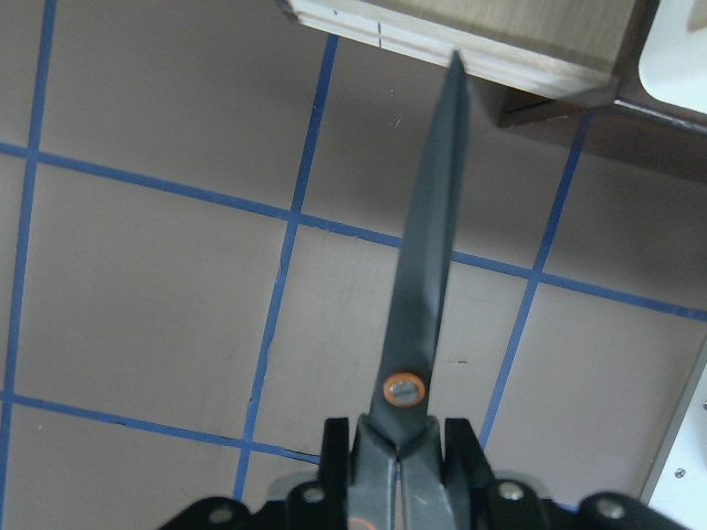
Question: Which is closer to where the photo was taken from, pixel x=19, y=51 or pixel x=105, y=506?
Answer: Pixel x=19, y=51

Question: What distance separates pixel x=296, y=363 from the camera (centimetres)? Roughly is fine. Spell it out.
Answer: Fifty-one centimetres

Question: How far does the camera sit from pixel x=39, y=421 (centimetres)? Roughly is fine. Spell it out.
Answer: Fifty-two centimetres

